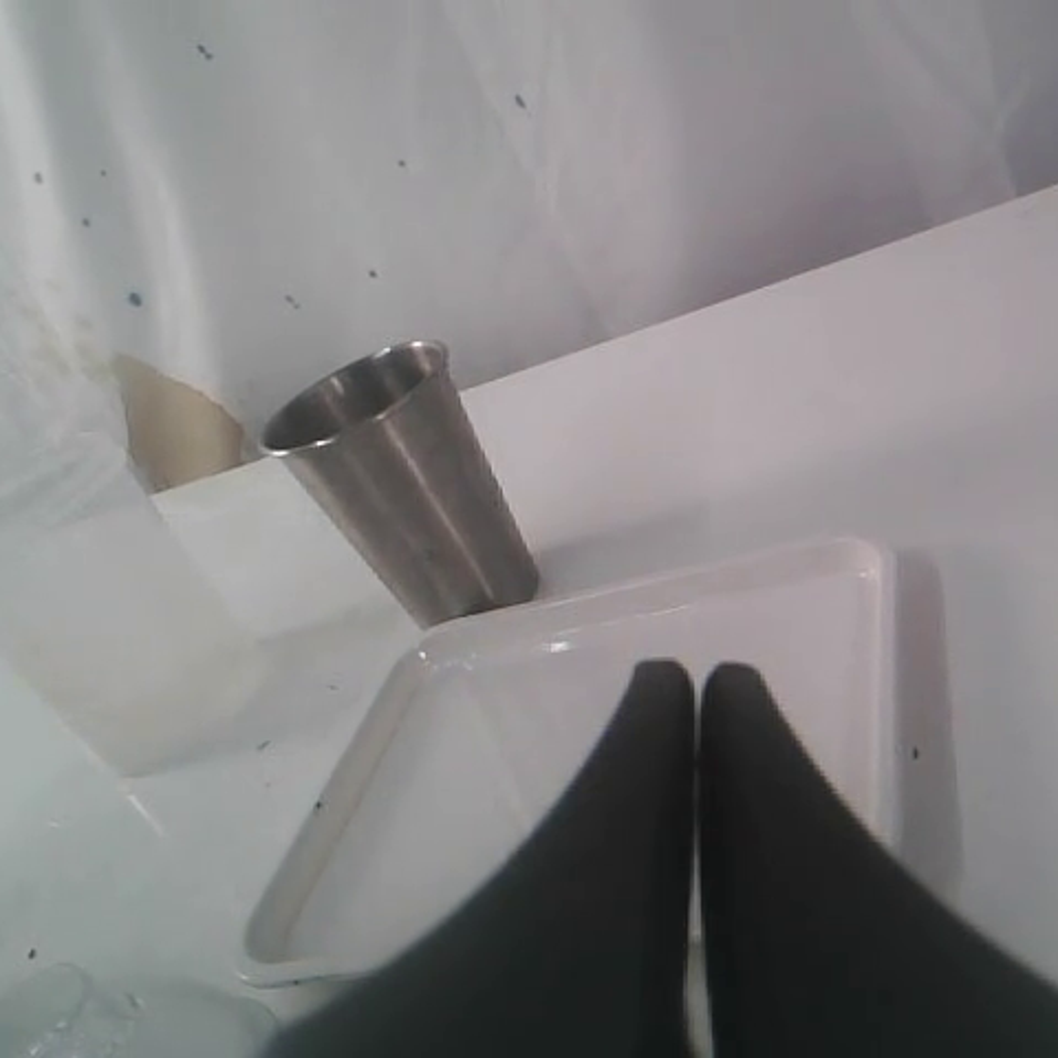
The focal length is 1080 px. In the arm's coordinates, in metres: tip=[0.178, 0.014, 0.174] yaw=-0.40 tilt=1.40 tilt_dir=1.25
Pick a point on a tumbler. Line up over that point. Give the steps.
Tumbler: pixel (408, 477)
Going straight down, the gripper lands: below the picture
Error right in the picture ~ -0.163 m
Error up in the picture ~ 0.312 m
Picture right, in the arm's axes = (cos(yaw), sin(yaw)) = (cos(-0.40), sin(-0.40)) = (0.921, -0.389)
Picture up, in the arm's axes = (-sin(yaw), cos(yaw)) = (0.389, 0.921)
Move = error right * picture right + error up * picture up = -0.163 * (0.921, -0.389) + 0.312 * (0.389, 0.921) = (-0.029, 0.351) m
Target = tip + move = (0.178, 0.014) + (-0.029, 0.351) = (0.149, 0.365) m
Length of the move = sqrt((-0.029)**2 + 0.351**2) = 0.352 m
Already lined up (within 0.02 m)? 0.352 >= 0.02, so no
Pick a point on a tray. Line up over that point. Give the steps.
Tray: pixel (858, 583)
Going straight down, the gripper lands: below the picture
Error right in the picture ~ -0.001 m
Error up in the picture ~ 0.256 m
Picture right, in the arm's axes = (cos(yaw), sin(yaw)) = (cos(-0.40), sin(-0.40)) = (0.921, -0.389)
Picture up, in the arm's axes = (-sin(yaw), cos(yaw)) = (0.389, 0.921)
Move = error right * picture right + error up * picture up = -0.001 * (0.921, -0.389) + 0.256 * (0.389, 0.921) = (0.099, 0.236) m
Target = tip + move = (0.178, 0.014) + (0.099, 0.236) = (0.277, 0.250) m
Length of the move = sqrt(0.099**2 + 0.236**2) = 0.256 m
Already lined up (within 0.02 m)? 0.256 >= 0.02, so no
